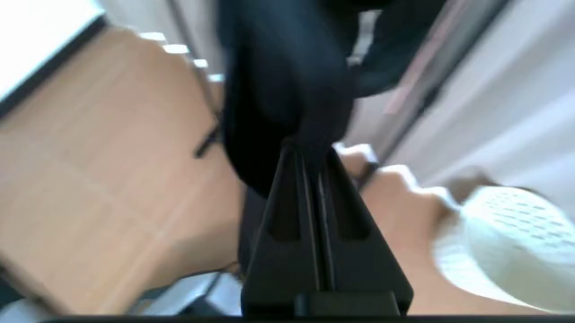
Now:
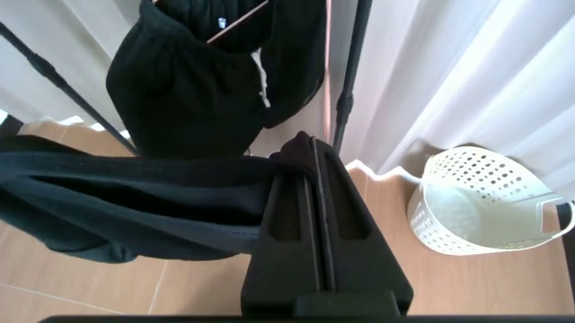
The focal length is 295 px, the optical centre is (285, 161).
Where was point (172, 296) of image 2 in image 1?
[188, 224]
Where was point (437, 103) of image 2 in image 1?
[517, 134]
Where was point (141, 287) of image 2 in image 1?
[164, 205]
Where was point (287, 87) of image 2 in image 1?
[378, 63]
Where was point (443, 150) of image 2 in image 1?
[496, 185]
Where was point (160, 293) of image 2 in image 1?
[180, 216]
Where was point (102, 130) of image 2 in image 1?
[177, 53]
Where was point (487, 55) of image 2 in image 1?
out of view
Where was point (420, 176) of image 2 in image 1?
[460, 203]
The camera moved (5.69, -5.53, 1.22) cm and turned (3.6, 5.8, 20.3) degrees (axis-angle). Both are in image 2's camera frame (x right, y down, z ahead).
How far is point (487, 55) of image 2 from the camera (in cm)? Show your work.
In image 1: out of view, so can't triangulate
Depth ≈ 70.6 cm
